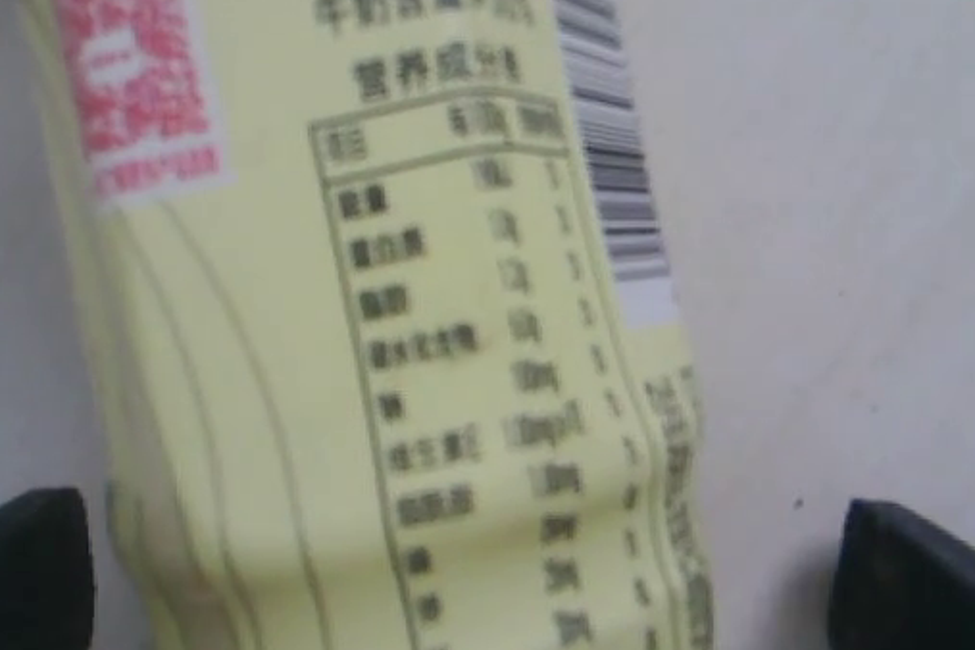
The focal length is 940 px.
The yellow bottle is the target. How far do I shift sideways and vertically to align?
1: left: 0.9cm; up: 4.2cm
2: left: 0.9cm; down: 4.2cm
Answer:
1
